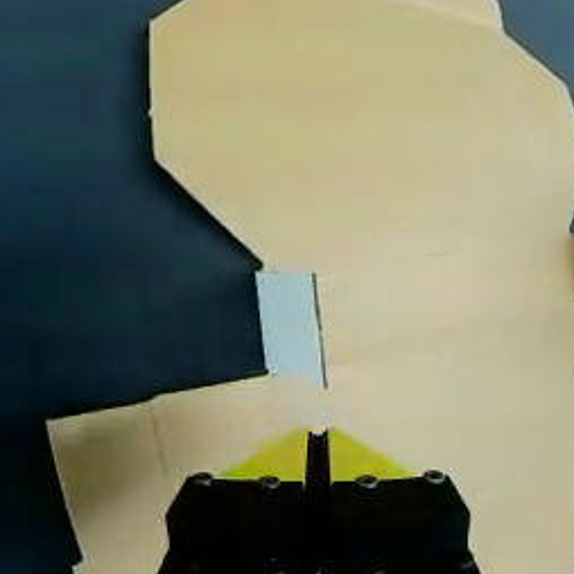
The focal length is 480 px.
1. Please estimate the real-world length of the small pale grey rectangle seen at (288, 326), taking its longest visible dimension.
around 3.7 centimetres
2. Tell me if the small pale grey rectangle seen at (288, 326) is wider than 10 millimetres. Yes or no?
yes
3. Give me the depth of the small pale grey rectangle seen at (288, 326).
around 17.3 centimetres
